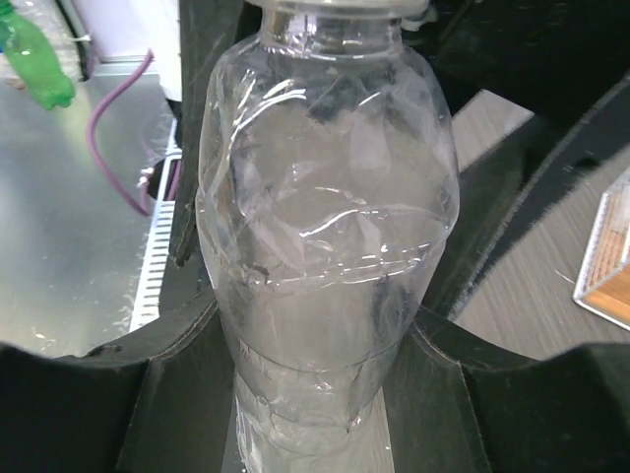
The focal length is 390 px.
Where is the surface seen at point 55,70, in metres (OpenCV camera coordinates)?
(-0.400, -0.254, 0.585)

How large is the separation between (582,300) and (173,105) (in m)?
0.502

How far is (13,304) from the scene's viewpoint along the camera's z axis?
0.422 m

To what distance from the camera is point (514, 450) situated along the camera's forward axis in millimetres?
51

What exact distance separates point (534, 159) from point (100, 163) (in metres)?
0.577

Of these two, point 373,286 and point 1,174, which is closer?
point 373,286

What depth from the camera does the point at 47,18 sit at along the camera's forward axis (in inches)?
23.22

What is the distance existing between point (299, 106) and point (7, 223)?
56.7 centimetres

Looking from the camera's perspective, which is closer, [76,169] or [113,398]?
[113,398]

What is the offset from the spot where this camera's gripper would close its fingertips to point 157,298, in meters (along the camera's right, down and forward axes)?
(-0.176, 0.051, 0.281)

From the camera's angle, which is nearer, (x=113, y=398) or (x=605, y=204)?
(x=113, y=398)

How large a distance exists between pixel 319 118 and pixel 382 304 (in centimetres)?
4.0

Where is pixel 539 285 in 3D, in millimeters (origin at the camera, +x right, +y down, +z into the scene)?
(263, 58, 449)

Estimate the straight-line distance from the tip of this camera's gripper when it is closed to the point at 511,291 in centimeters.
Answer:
37.6

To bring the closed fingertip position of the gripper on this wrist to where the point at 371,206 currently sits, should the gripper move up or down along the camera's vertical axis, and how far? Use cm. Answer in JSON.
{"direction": "up", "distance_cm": 2.4}

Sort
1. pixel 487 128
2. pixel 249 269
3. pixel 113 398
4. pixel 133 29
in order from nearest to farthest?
pixel 113 398, pixel 249 269, pixel 487 128, pixel 133 29

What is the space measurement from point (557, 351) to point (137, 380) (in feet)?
1.501

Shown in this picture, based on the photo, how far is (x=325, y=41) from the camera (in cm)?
7.3

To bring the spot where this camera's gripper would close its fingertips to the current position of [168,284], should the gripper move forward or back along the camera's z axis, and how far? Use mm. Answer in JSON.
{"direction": "forward", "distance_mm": 291}

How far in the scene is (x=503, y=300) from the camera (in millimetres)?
438

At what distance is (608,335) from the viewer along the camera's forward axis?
0.415 meters

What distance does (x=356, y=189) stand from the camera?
0.240ft

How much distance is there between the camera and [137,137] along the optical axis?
58.1 centimetres

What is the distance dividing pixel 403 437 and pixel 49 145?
658mm

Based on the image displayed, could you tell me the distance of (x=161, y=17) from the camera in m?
0.349

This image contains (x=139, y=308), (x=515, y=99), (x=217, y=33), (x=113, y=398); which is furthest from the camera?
(x=139, y=308)

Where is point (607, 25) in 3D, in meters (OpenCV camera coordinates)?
(0.077, -0.056, 0.101)
